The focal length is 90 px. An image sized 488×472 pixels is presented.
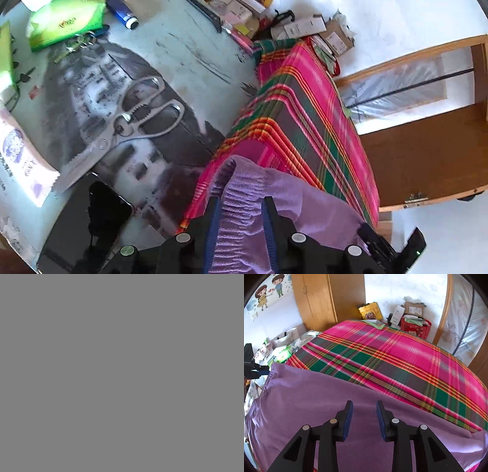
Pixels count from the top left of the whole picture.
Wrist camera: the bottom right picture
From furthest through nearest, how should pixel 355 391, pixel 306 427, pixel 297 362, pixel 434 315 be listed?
pixel 434 315, pixel 297 362, pixel 355 391, pixel 306 427

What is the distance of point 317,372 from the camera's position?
17.7 cm

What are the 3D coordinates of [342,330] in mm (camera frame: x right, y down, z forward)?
(-85, -180, 306)

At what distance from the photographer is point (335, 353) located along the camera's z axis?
8.99 inches

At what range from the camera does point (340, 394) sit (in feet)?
0.49

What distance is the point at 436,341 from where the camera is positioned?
82.9cm

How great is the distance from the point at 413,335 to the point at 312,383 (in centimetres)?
32.7

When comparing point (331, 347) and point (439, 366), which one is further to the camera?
point (331, 347)

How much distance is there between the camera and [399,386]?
163 mm

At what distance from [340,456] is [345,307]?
1085 mm

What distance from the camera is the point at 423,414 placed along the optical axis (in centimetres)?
11.9

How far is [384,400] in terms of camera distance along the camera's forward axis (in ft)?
0.45

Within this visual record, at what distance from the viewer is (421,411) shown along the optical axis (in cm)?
12.2

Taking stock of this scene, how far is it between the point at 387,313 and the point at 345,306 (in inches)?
20.47

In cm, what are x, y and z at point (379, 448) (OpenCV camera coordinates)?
(1.8, 9.2, 9.8)

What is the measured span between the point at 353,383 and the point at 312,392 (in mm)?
81

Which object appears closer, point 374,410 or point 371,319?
point 374,410

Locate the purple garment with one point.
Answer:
(335, 411)
